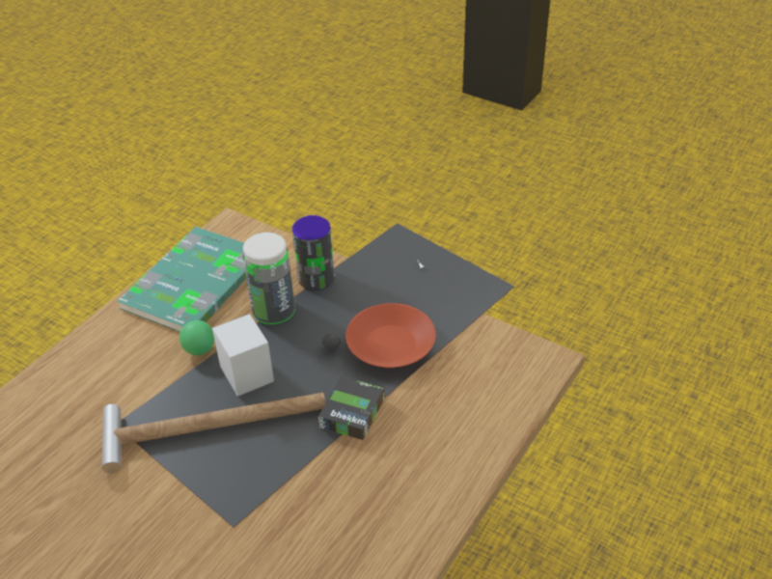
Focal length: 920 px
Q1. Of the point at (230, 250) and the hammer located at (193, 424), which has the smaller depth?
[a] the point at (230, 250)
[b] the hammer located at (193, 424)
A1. b

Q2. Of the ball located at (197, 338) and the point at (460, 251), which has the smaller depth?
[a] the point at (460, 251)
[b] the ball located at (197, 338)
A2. b

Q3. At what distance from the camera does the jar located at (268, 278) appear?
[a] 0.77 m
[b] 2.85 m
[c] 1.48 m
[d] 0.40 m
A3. c

